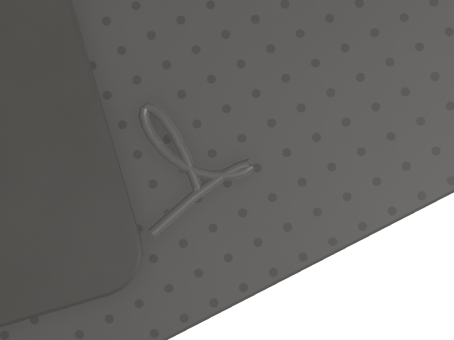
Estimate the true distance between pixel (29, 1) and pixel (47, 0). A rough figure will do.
1 centimeter.
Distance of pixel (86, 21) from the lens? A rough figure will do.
45 centimeters.
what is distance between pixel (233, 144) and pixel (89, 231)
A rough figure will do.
10 centimeters.
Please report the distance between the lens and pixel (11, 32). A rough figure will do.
44 centimeters.
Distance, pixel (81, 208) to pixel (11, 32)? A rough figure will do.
11 centimeters.
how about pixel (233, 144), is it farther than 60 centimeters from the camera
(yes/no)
No.
